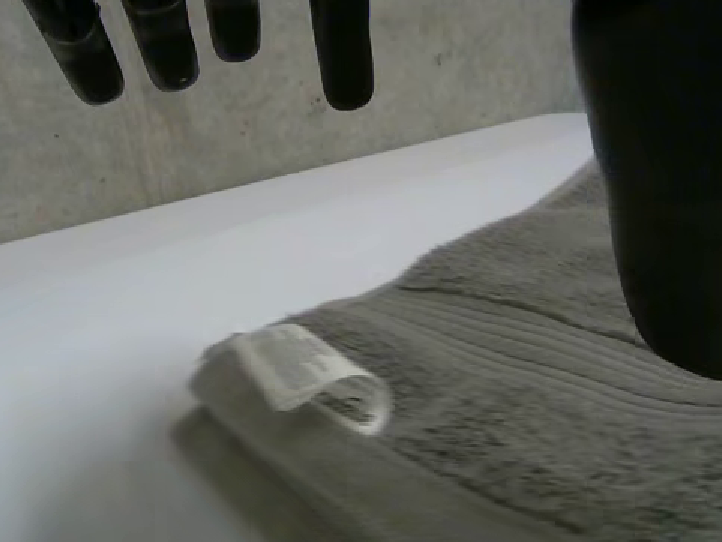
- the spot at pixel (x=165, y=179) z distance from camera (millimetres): 612
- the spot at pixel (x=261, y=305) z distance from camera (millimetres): 355
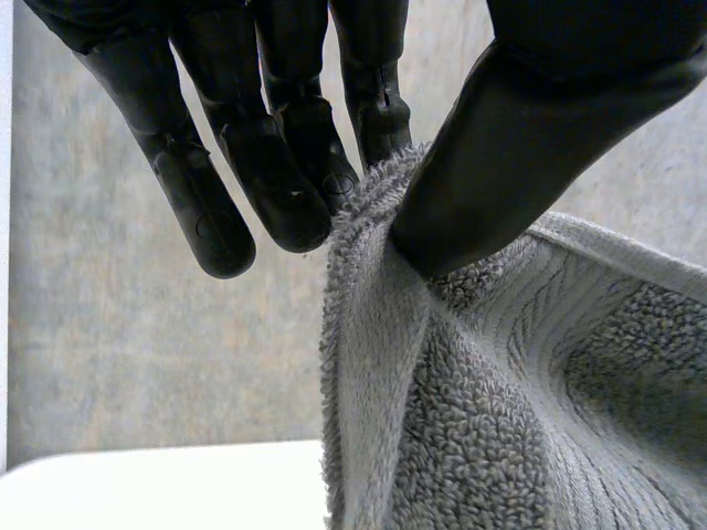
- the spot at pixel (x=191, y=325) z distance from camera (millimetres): 563
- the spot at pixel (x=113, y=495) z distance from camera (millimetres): 462
